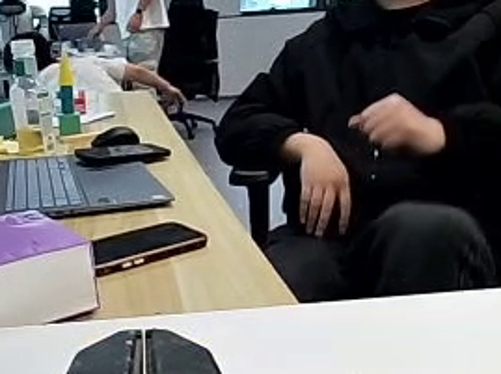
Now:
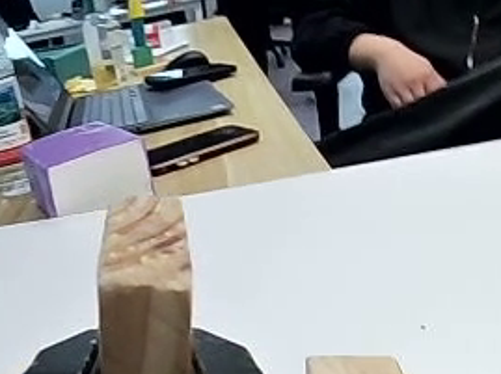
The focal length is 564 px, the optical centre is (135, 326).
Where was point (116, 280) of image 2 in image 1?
moved
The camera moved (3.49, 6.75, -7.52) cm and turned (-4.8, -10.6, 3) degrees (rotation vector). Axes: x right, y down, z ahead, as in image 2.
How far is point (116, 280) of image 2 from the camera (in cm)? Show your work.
In image 1: it moved, so can't triangulate
Estimated depth ≈ 7.4 cm
